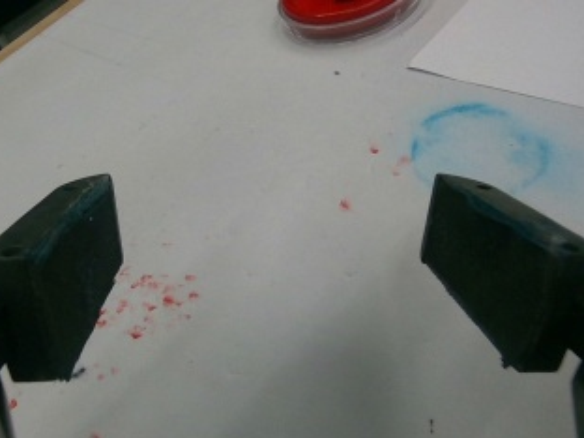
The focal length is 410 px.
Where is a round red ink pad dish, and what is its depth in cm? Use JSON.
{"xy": [328, 21], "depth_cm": 20.9}
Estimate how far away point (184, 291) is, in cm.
15.6
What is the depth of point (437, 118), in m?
0.166
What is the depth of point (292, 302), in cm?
13.9
